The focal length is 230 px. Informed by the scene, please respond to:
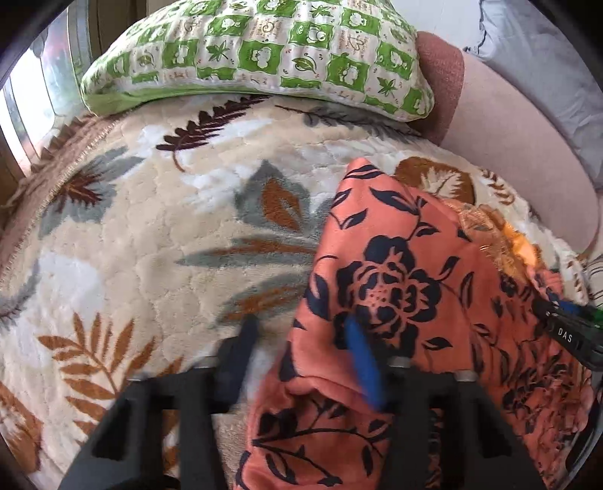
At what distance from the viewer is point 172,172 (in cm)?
17.3

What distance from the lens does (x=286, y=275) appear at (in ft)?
0.473

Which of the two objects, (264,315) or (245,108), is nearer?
(264,315)

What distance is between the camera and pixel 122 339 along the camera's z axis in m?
0.102

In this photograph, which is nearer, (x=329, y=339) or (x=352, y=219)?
(x=329, y=339)

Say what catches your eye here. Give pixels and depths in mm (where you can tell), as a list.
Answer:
- green checked pillow [256, 57]
- leaf blanket [151, 245]: 138 mm

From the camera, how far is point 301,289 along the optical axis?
141mm

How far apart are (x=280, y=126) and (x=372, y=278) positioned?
0.183 meters

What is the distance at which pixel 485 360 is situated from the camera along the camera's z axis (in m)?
0.111

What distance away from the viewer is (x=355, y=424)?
0.311 feet

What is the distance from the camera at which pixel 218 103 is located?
22.9 centimetres

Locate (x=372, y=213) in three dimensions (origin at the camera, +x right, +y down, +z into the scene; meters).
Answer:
(0.044, -0.028, 0.137)

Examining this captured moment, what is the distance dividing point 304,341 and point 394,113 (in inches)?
10.72

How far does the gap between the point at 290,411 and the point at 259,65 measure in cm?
29.5

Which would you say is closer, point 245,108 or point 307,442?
point 307,442

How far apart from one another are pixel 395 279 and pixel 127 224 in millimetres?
196

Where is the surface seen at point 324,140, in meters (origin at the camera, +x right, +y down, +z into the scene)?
(0.024, -0.122, 0.213)

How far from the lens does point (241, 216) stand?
0.522 ft
